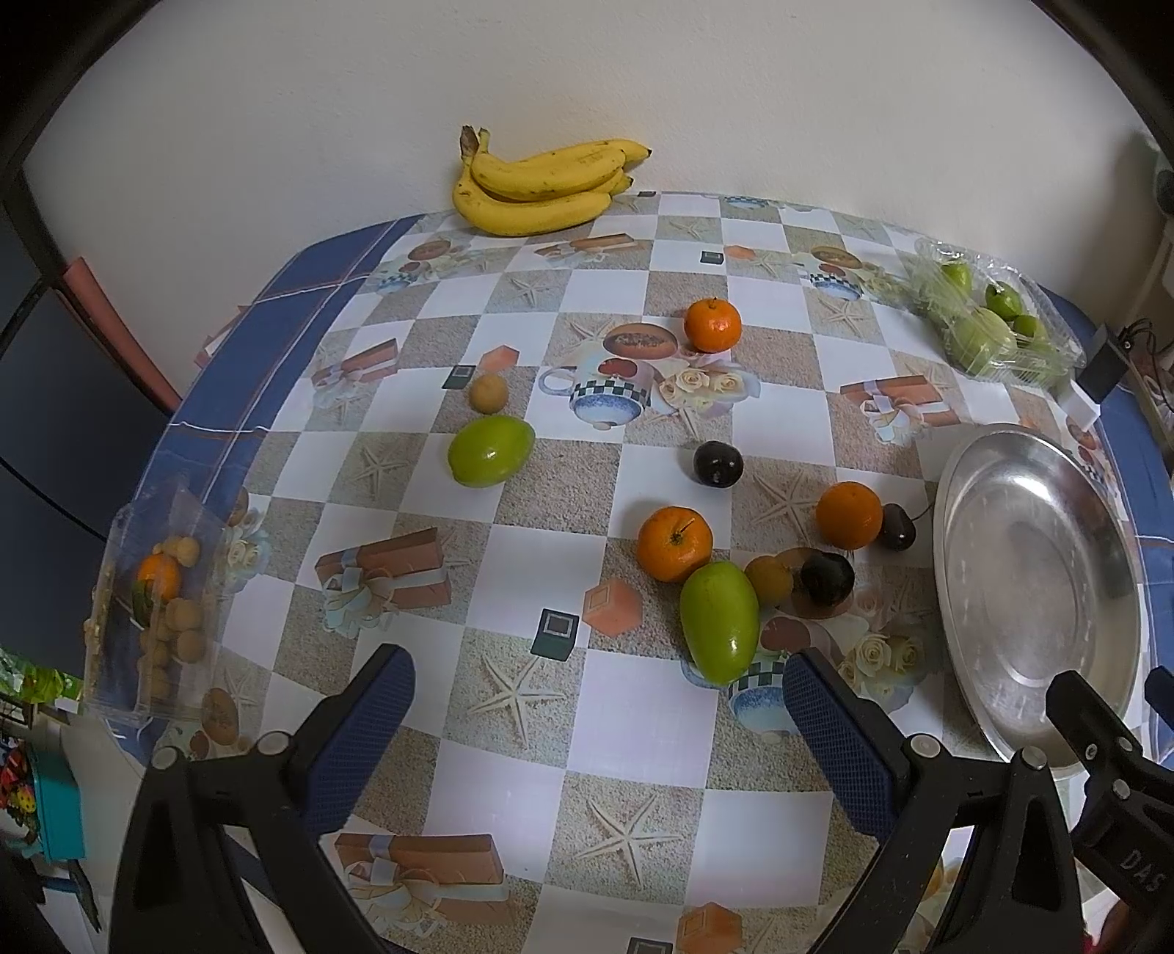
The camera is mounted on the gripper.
If x-coordinates increased from the right edge toward the left edge, would the orange at [850, 514] have a lower x-coordinate than the lime-green fruit at [491, 448]? -> yes
To get the orange at [850, 514] out of the picture by the shortest sideways route, do I slide it right or left? -> right
